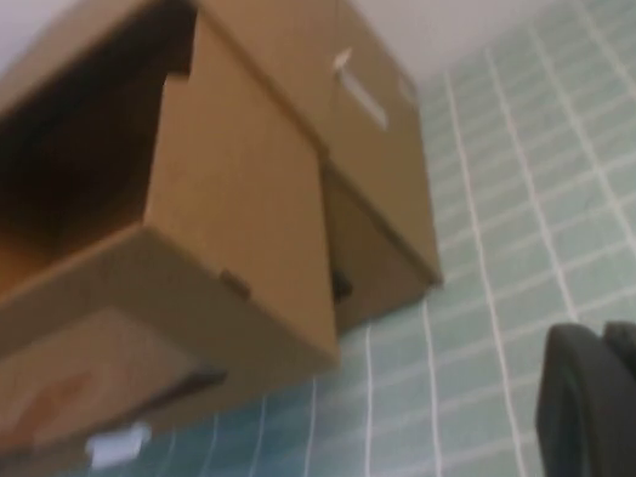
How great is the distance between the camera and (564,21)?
0.738 meters

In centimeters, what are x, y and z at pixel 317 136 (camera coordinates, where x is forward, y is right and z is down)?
(48.4, 0.0, -6.8)

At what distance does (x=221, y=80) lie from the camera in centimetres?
41.4

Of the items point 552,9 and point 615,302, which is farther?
point 552,9

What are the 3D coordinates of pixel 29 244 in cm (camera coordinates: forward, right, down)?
(59.9, -23.5, 0.5)

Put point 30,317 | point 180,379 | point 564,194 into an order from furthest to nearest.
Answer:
point 564,194 > point 180,379 > point 30,317

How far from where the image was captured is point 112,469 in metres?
0.627

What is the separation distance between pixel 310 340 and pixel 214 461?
239mm

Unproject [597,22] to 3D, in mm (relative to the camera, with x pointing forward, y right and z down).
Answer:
(695, 261, -202)

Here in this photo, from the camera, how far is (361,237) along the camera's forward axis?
1.706 feet

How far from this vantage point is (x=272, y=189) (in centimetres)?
39.9

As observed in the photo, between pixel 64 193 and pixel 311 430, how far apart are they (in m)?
0.302

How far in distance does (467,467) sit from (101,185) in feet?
1.261

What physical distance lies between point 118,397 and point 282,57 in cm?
25.0

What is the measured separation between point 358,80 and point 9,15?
0.403m

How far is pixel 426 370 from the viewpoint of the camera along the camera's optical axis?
487mm

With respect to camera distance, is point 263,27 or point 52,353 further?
point 263,27

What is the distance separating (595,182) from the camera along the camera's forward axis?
525 millimetres

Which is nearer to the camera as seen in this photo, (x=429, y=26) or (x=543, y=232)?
(x=543, y=232)

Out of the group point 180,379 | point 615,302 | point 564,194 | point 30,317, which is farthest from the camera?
point 564,194

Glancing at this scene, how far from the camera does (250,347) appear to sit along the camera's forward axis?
0.363m

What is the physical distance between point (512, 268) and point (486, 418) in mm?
122

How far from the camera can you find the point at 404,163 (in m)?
0.630
